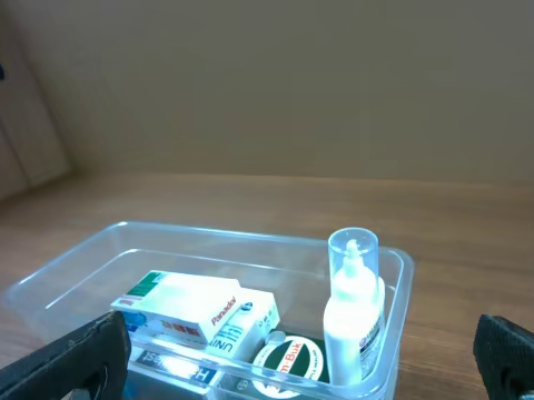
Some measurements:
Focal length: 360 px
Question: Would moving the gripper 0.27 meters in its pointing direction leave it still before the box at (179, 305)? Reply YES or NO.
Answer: NO

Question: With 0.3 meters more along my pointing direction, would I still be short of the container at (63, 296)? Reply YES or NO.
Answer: NO

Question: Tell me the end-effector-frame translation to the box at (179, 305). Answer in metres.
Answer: 0.113 meters to the left, 0.138 meters down, 0.168 meters forward

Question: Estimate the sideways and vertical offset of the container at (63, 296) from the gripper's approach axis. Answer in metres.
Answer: 0.233 meters to the left, 0.151 meters down

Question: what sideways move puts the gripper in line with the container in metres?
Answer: 0.233 meters to the left

